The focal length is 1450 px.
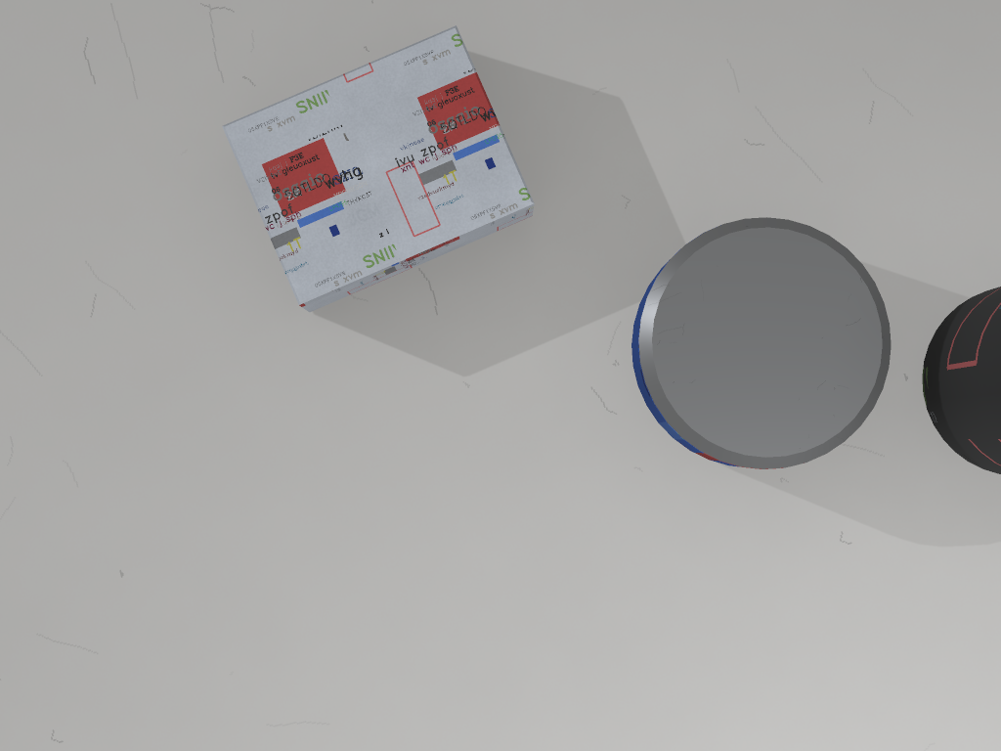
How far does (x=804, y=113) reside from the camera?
0.524 meters

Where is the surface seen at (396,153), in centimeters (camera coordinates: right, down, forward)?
(-3.5, -7.6, 49.3)

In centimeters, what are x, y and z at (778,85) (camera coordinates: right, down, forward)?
(10.0, -10.5, 52.4)

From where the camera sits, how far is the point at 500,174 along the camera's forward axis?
0.493 m

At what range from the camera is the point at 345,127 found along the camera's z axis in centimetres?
49.4

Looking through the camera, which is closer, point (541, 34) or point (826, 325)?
point (826, 325)

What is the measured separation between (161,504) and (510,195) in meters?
0.166

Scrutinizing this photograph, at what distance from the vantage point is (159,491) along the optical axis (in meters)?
0.518

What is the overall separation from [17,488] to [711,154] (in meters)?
0.276

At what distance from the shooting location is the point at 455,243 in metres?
0.507

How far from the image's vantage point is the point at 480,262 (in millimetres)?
521

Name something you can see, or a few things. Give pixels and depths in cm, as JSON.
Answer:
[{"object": "can", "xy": [761, 344], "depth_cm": 48.5}]

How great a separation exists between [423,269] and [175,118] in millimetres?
105

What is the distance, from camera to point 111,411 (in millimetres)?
519

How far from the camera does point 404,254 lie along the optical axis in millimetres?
492

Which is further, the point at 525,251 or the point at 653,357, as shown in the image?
the point at 525,251

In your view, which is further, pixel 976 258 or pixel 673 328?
pixel 976 258
